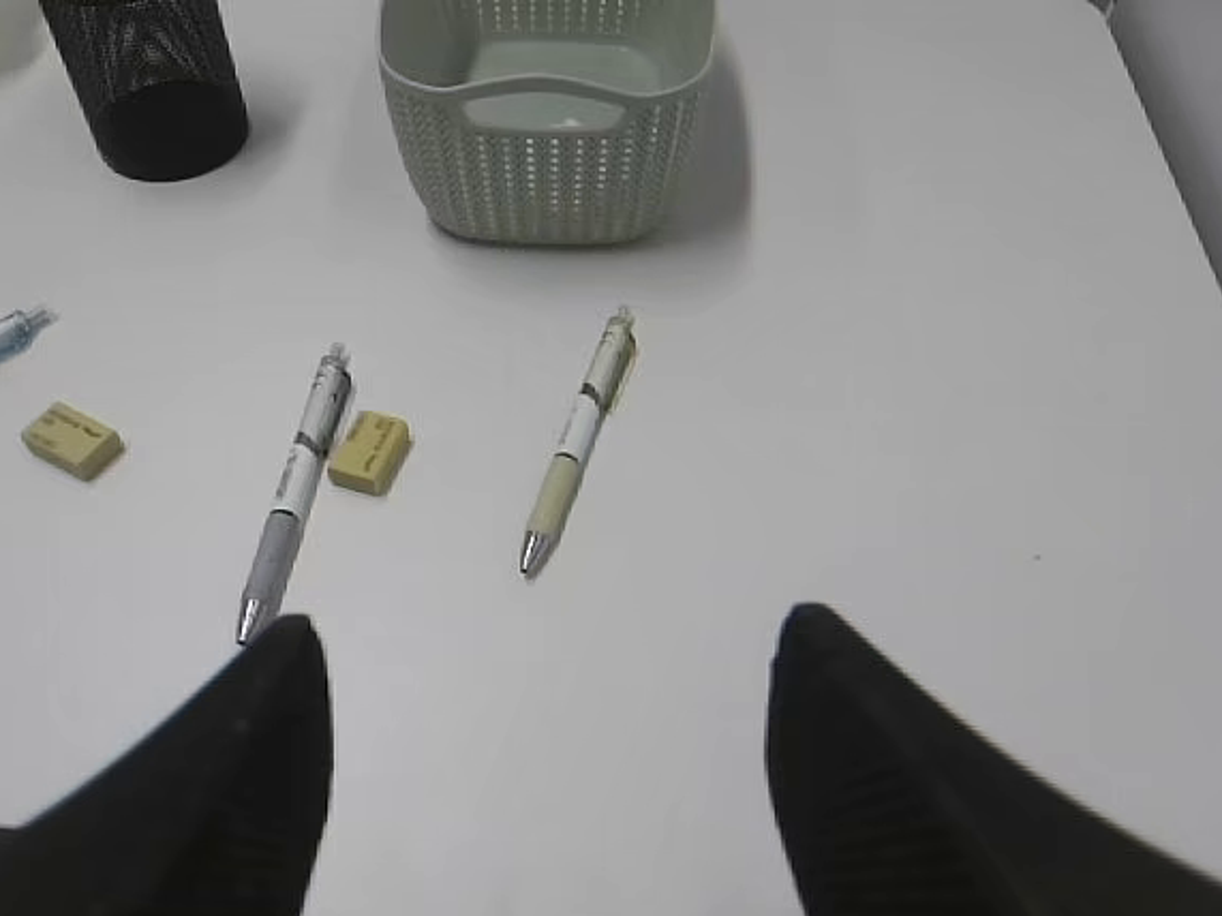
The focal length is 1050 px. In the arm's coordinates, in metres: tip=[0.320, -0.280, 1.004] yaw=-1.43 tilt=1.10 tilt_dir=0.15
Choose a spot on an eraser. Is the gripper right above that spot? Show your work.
Eraser: pixel (63, 437)
Where the gripper would land: below the image
Gap right in the image ≈ -0.193 m
Gap up in the image ≈ 0.219 m
Image right, in the arm's axes = (cos(yaw), sin(yaw)) = (cos(-1.43), sin(-1.43)) = (0.140, -0.990)
Image up, in the arm's axes = (-sin(yaw), cos(yaw)) = (0.990, 0.140)
Move = gap right × image right + gap up × image up = -0.193 × (0.140, -0.990) + 0.219 × (0.990, 0.140) = (0.190, 0.222) m
New position = tip + move = (0.320, -0.280) + (0.190, 0.222) = (0.510, -0.058) m
Length of the move = √(0.190² + 0.222²) = 0.292 m
Lined up (within 0.02 m)? 0.292 ≥ 0.02, so no
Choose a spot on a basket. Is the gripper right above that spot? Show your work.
Basket: pixel (544, 116)
Where the gripper would land: below the image
Gap right in the image ≈ 0.000 m
Gap up in the image ≈ 0.358 m
Image right, in the arm's axes = (cos(yaw), sin(yaw)) = (cos(-1.43), sin(-1.43)) = (0.140, -0.990)
Image up, in the arm's axes = (-sin(yaw), cos(yaw)) = (0.990, 0.140)
Move = gap right × image right + gap up × image up = 0.000 × (0.140, -0.990) + 0.358 × (0.990, 0.140) = (0.354, 0.050) m
New position = tip + move = (0.320, -0.280) + (0.354, 0.050) = (0.674, -0.230) m
Length of the move = √(0.354² + 0.050²) = 0.358 m
Lined up (within 0.02 m)? 0.358 ≥ 0.02, so no
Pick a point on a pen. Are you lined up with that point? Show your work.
Pen: pixel (615, 352)
Where the gripper would land: below the image
Gap right in the image ≈ 0.027 m
Gap up in the image ≈ 0.264 m
Image right, in the arm's axes = (cos(yaw), sin(yaw)) = (cos(-1.43), sin(-1.43)) = (0.140, -0.990)
Image up, in the arm's axes = (-sin(yaw), cos(yaw)) = (0.990, 0.140)
Move = gap right × image right + gap up × image up = 0.027 × (0.140, -0.990) + 0.264 × (0.990, 0.140) = (0.265, 0.010) m
New position = tip + move = (0.320, -0.280) + (0.265, 0.010) = (0.585, -0.270) m
Length of the move = √(0.265² + 0.010²) = 0.265 m
Lined up (within 0.02 m)? 0.265 ≥ 0.02, so no
